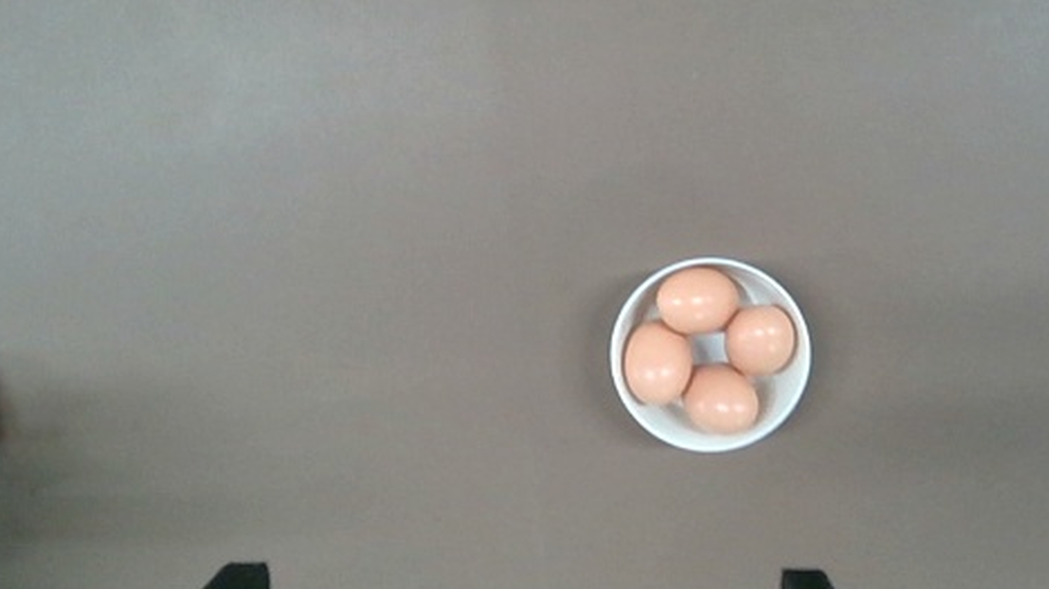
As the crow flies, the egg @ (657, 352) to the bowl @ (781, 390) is 81 mm.
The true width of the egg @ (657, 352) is 40 mm.
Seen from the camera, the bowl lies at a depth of 531 mm.
